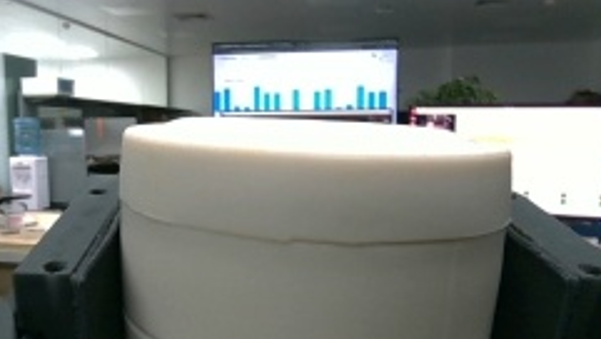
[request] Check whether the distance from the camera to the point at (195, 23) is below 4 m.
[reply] Nope.
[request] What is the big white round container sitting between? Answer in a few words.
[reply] Two dark gripper jaws
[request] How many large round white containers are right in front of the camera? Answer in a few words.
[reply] Just one
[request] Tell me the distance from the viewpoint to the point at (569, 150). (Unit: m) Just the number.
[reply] 1.75
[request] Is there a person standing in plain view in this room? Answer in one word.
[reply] No
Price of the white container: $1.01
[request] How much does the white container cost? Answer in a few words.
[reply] $1.01
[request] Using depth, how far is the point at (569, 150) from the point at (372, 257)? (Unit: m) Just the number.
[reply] 1.87
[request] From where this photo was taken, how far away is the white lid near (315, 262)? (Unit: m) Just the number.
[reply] 0.06
